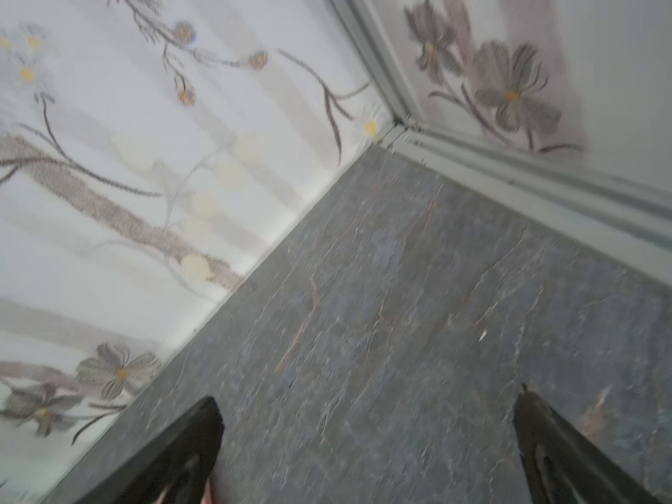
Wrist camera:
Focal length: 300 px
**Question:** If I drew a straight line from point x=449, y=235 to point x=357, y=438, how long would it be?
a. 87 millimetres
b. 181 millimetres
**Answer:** b

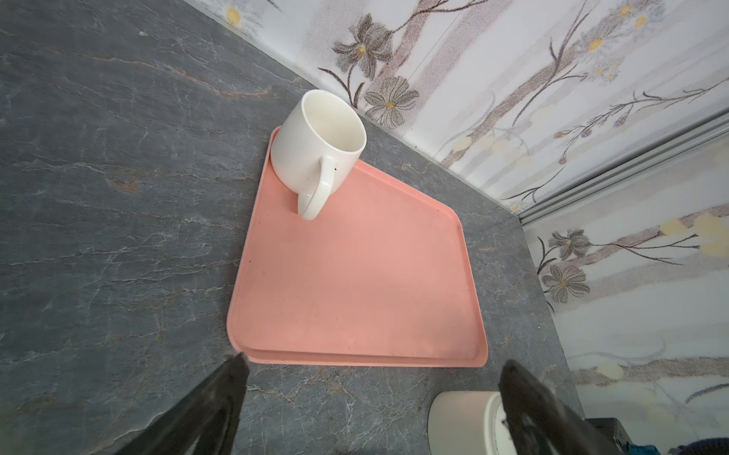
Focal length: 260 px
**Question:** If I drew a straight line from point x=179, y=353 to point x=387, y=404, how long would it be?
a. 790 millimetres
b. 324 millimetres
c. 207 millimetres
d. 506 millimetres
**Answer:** c

